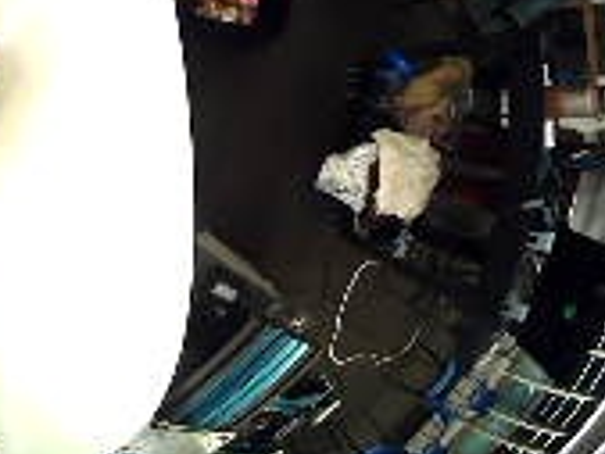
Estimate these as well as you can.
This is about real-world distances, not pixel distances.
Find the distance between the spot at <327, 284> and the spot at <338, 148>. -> approximately 717 millimeters
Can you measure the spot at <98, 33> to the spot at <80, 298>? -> approximately 196 millimeters
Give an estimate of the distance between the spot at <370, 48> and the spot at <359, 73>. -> approximately 178 millimeters
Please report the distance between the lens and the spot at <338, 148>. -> approximately 1187 millimeters
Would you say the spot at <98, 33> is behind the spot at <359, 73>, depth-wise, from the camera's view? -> no
